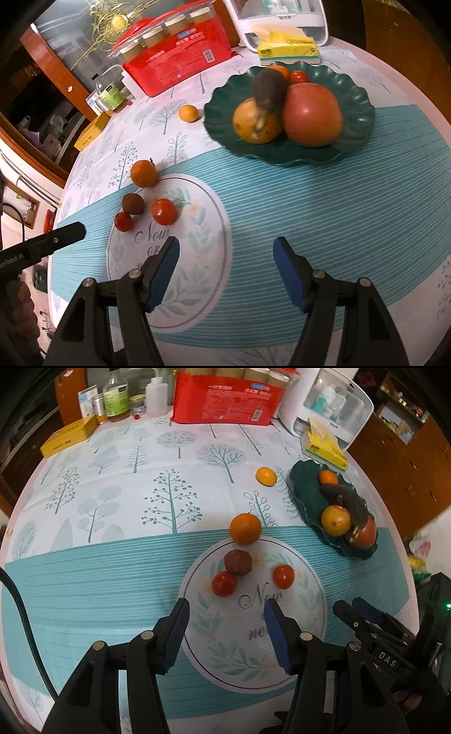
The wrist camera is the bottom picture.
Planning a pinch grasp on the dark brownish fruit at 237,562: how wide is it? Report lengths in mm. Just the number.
31
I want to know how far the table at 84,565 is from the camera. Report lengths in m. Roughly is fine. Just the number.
0.17
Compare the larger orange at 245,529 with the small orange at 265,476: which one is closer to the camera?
larger orange
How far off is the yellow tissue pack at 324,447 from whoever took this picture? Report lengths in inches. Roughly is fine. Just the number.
13
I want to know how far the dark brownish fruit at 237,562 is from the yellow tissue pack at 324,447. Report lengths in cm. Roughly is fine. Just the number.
40
